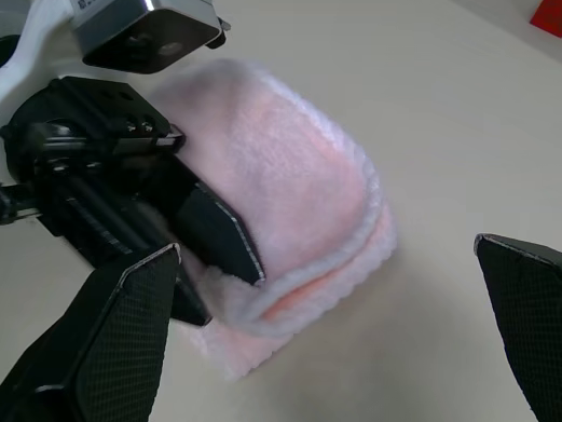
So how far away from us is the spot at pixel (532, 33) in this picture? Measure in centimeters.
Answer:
46.3 cm
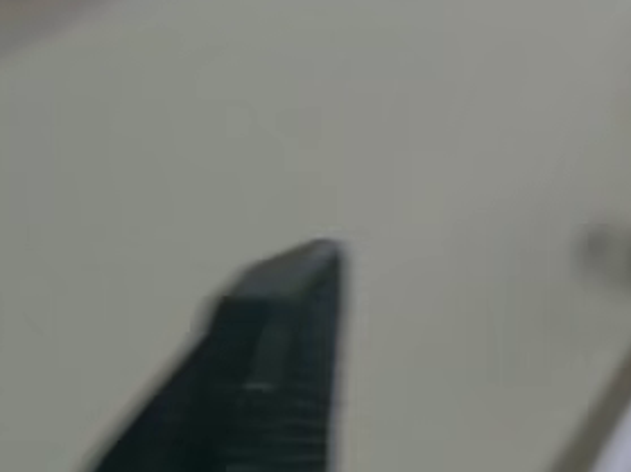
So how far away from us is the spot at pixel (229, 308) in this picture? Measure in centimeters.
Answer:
8.5 cm
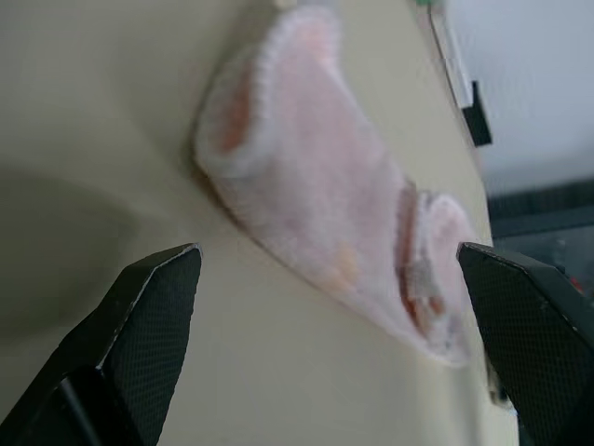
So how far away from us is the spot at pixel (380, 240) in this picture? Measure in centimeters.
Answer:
23.1 cm
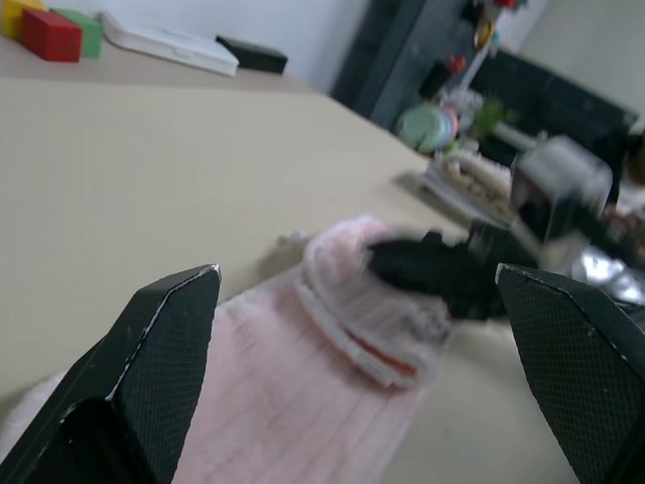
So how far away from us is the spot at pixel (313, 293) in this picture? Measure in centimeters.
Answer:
25.5 cm
